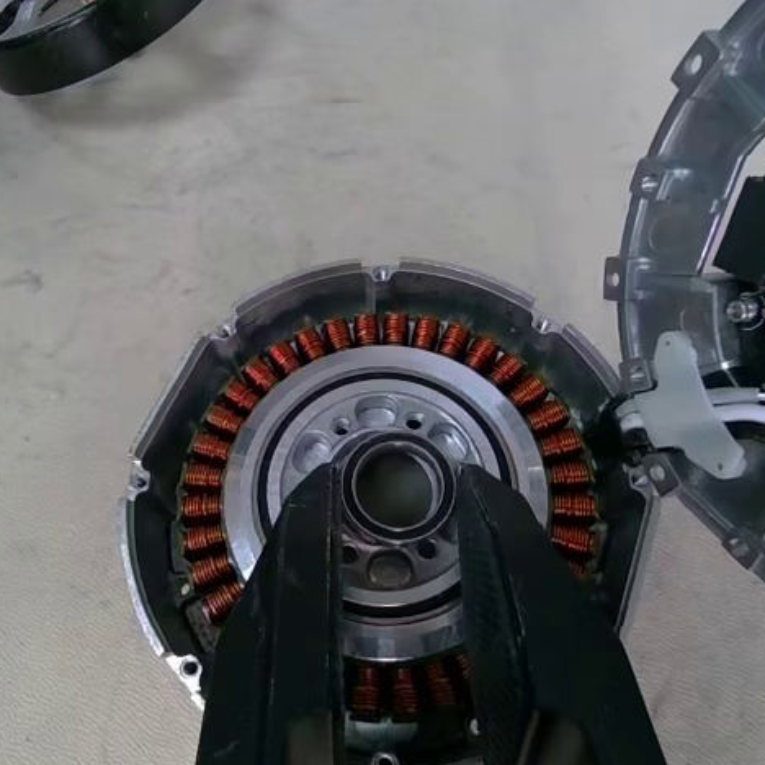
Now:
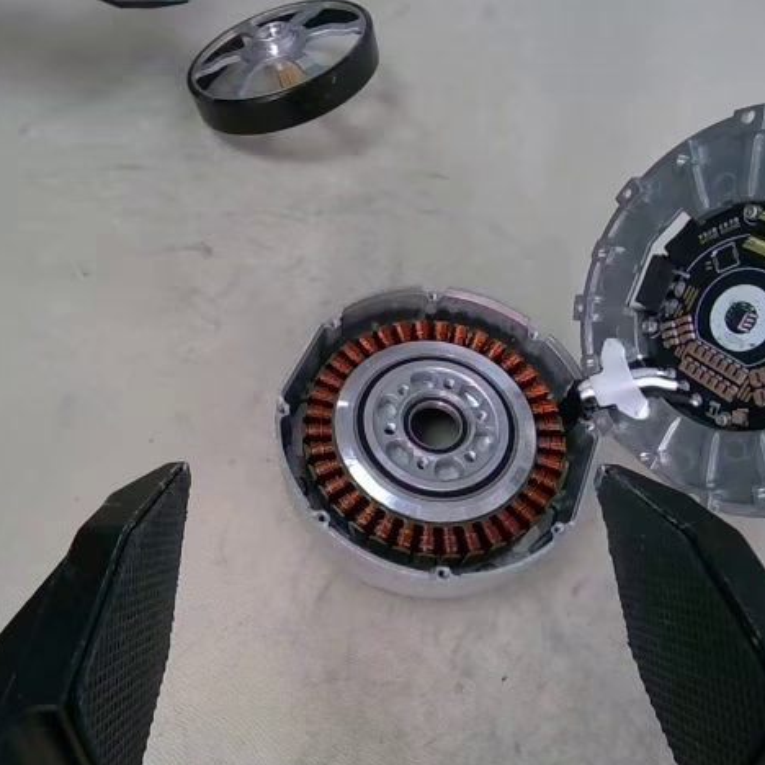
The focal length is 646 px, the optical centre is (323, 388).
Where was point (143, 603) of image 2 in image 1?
on the gripper
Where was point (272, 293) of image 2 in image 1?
[132, 326]
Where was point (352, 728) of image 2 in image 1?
out of view
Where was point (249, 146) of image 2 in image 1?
[76, 116]
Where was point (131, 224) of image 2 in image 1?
out of view
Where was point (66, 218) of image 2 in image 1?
out of view
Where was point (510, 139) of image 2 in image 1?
[435, 27]
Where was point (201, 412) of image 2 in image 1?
[53, 536]
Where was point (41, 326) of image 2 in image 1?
out of view
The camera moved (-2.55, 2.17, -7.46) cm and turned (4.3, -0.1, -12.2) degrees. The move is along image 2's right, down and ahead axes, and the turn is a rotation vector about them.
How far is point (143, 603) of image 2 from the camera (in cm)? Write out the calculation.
In image 1: it moves with the camera, so can't triangulate
Estimated depth ≈ 8.2 cm
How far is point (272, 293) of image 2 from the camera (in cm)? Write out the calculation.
In image 1: (132, 326)
Lens distortion: small
Without the rotation = (132, 326) rotated by (-4.3, 0.1, 12.2) degrees = (147, 336)
Disparity in x = 147 − 272 = -125 px
Pixels from centre = 147 − 323 = -176 px
Depth = (focal length × move right − pixels from centre × move ahead) ÷ disparity = (646 × (-2.55) − (-176) × (-7.46)) ÷ (-125) = (-1647.3 − 1312.96) ÷ (-125) = -2960.26 ÷ (-125) = 23.7 cm
